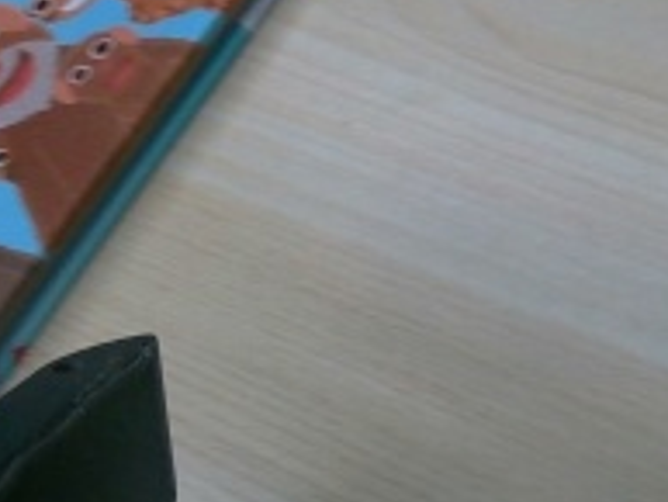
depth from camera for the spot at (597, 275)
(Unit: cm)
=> 12.0 centimetres
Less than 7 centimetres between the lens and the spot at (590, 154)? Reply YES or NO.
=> NO
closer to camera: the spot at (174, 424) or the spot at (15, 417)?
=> The spot at (15, 417)
